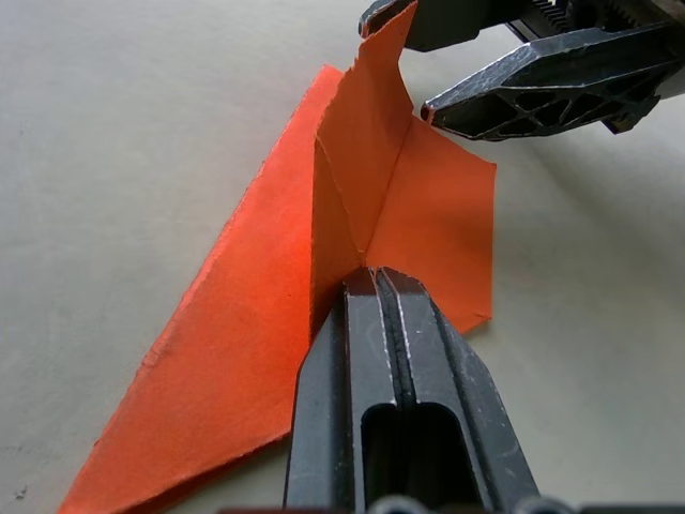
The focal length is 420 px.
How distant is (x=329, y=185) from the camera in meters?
0.085

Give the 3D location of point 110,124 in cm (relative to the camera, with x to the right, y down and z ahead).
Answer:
(-6.2, -3.5, 11.4)

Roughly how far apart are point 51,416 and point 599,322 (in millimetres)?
141

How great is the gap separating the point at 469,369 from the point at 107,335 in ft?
0.222

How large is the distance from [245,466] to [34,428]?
0.036 m

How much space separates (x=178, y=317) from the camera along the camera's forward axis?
3.39 inches

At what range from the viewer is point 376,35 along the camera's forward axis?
0.356ft

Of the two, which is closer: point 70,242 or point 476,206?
point 70,242

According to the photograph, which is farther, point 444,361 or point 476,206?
point 476,206

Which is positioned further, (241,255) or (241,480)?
(241,255)

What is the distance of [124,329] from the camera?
8.3cm

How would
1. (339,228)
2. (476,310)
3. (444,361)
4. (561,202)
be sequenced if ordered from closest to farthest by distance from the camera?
(444,361) → (339,228) → (476,310) → (561,202)

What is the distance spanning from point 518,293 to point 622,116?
0.073 meters

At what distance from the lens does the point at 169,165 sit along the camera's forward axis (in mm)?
111

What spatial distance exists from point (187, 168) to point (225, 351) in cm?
5.3

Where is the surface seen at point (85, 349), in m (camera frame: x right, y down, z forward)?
(-0.048, 0.018, 0.080)

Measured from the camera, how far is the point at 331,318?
0.243ft

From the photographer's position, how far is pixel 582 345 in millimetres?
119

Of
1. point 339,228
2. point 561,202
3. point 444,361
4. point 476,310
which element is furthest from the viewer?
point 561,202

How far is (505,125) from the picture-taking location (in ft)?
0.412

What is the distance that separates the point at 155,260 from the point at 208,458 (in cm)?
4.4

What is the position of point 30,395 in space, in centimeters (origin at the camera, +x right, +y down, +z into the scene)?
(-5.4, 2.5, 7.3)

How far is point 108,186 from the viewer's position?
0.335 ft
